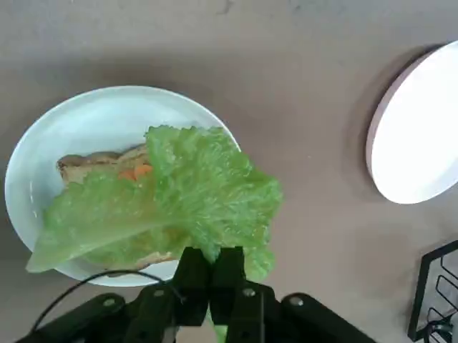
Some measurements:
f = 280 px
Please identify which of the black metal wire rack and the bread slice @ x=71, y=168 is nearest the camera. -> the bread slice
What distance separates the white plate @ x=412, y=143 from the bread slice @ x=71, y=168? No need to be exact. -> 0.34 m
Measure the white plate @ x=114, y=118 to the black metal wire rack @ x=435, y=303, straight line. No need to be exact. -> 0.60 m
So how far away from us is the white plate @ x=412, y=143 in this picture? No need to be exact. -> 0.31 m
